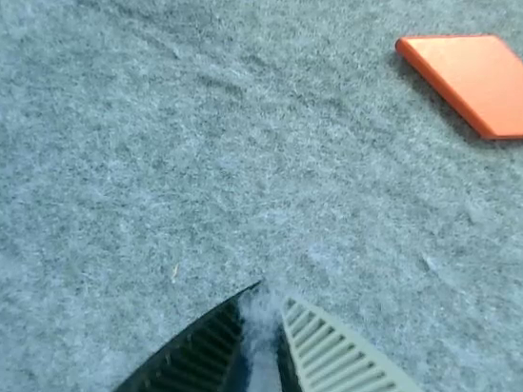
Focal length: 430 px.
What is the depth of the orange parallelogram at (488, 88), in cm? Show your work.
Physical size ≈ 2.7 cm
Edge pixels: (461, 115), (519, 58)
Size in pixels = √((519 - 461)² + (115 - 58)²) = 81 px
Depth = focal length · physical size / size in pixels = 430 · 2.7 / 81 = 14.3 cm
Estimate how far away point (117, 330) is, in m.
0.156
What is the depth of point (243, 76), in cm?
15.6
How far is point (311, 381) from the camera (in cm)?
9.2
